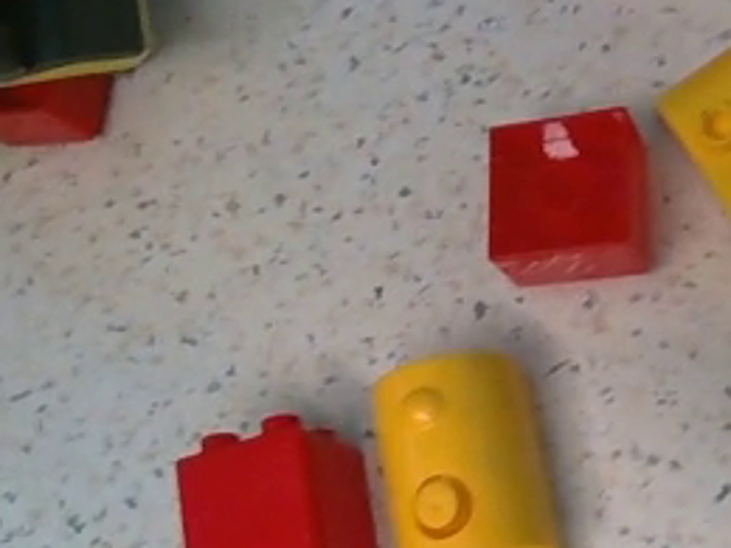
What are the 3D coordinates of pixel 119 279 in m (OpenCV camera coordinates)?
(-0.066, 0.003, 0.316)

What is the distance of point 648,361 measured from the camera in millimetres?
240

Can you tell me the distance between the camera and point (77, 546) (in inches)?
11.58

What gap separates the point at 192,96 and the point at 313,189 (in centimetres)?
5.2

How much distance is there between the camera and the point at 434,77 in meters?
0.290

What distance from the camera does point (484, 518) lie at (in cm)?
21.7

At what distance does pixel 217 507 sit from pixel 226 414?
4.8cm

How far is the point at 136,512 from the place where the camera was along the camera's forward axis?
289 millimetres

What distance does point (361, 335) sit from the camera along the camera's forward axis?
276 mm

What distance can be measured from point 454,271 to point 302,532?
0.076 meters

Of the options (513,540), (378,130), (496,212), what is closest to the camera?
(513,540)

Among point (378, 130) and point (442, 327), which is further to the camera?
point (378, 130)

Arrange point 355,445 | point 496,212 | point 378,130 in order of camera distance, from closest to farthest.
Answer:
point 496,212 < point 355,445 < point 378,130

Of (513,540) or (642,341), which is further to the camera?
(642,341)

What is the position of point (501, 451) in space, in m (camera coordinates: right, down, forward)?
(0.028, 0.036, 0.224)

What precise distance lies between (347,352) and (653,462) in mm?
83

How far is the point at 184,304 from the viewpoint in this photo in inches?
11.94

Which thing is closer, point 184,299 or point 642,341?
point 642,341

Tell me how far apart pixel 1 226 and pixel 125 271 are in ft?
0.160

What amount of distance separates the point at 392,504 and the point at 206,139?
13.1cm

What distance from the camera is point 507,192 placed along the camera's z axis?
0.795ft

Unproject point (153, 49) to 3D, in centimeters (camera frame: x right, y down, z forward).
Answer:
(-5.8, -6.2, 33.7)

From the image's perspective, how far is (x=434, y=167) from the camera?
28.2 centimetres
